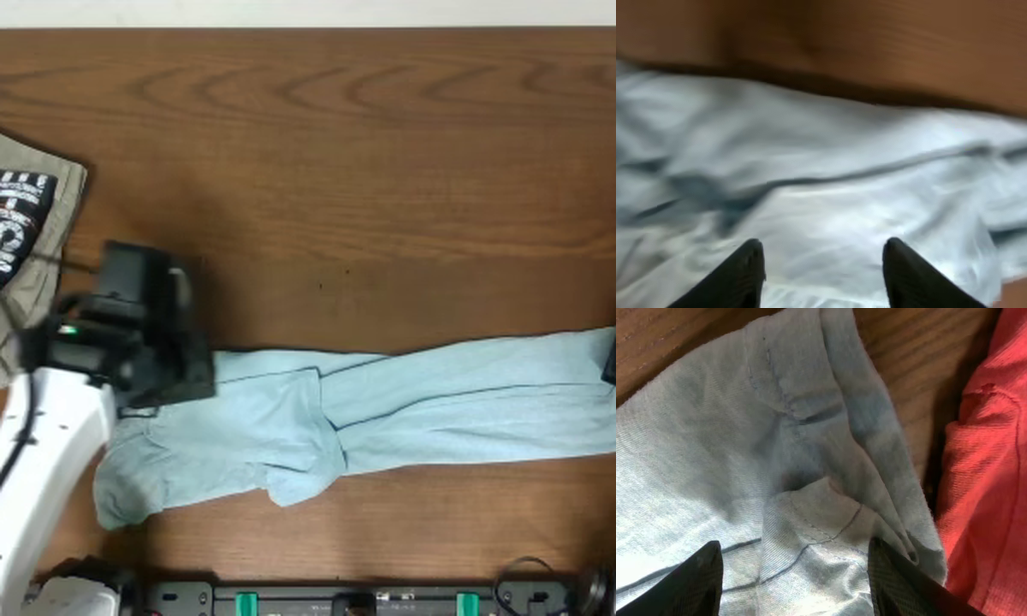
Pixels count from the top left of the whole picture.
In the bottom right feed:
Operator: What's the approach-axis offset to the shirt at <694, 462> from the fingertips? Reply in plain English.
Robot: The fingertips would draw even with the shirt at <694, 462> after a forward move of 1.9 cm.
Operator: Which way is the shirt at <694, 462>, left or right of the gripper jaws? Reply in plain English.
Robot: With respect to the fingers, the shirt at <694, 462> is located on the left.
